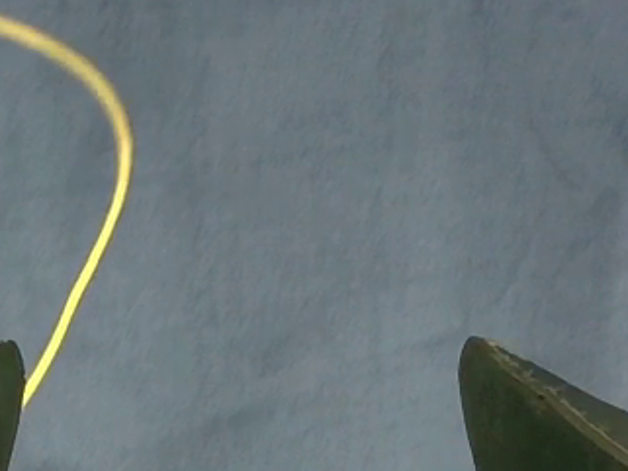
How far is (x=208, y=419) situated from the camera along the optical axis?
31.4 centimetres

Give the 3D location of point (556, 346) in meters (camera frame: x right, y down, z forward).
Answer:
(0.124, 0.058, 0.407)

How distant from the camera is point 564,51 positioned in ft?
1.184

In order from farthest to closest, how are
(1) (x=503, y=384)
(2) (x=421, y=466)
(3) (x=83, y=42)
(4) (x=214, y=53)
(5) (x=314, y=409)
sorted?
(2) (x=421, y=466) > (5) (x=314, y=409) > (4) (x=214, y=53) > (3) (x=83, y=42) > (1) (x=503, y=384)

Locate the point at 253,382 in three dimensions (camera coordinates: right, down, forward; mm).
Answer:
(-26, 62, 321)

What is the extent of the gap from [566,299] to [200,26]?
0.237m

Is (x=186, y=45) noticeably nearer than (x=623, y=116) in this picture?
Yes

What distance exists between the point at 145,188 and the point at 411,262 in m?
0.129

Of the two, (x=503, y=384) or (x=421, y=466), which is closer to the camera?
(x=503, y=384)

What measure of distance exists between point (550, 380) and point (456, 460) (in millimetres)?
286

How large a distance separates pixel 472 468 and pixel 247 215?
191 millimetres

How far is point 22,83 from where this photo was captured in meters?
0.249

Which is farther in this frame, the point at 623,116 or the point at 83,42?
the point at 623,116

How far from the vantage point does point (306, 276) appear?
1.058 feet

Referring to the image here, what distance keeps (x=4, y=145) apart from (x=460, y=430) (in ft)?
0.847

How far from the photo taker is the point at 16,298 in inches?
10.38

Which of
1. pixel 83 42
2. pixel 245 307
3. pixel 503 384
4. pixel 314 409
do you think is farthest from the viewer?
pixel 314 409

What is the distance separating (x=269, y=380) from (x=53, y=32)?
164mm

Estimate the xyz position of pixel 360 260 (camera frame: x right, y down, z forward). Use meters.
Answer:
(0.019, 0.011, 0.335)

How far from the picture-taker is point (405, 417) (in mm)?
367

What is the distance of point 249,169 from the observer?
0.981 ft

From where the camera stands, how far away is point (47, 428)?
0.918 feet

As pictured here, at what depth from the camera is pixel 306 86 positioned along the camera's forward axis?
30.3 cm
